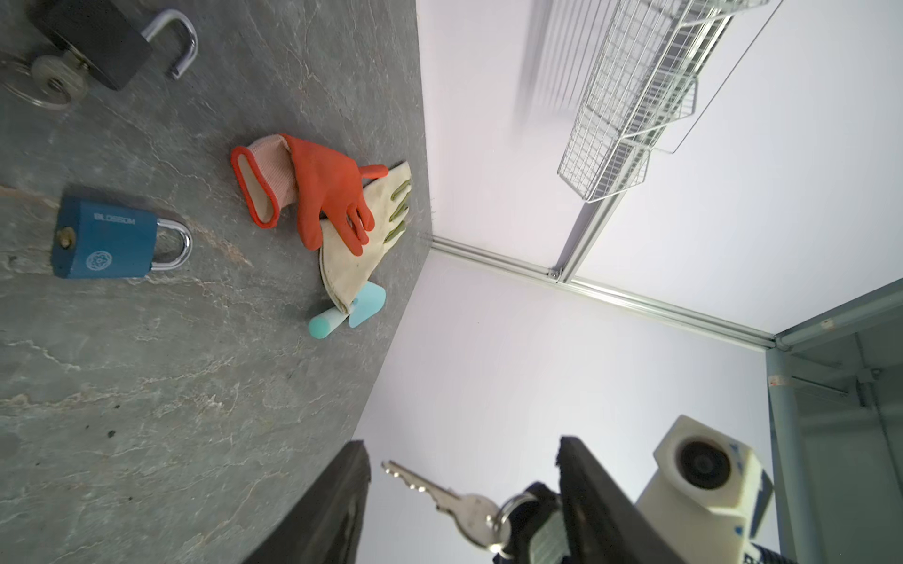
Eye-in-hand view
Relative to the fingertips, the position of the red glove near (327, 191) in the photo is higher.
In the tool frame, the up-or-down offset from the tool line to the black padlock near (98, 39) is 11.4 centimetres up.
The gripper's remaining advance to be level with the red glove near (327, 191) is 25.3 centimetres.
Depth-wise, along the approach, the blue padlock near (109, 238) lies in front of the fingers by 9.6 centimetres.
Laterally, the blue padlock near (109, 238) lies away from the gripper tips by 17.9 centimetres to the left.
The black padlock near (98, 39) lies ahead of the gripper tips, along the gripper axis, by 11.8 centimetres.
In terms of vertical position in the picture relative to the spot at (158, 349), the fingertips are further down.
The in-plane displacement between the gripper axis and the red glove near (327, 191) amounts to 12.3 centimetres to the left and 2.0 centimetres up.
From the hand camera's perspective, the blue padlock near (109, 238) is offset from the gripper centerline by 3.1 centimetres up.
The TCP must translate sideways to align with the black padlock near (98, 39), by 16.4 centimetres to the left.
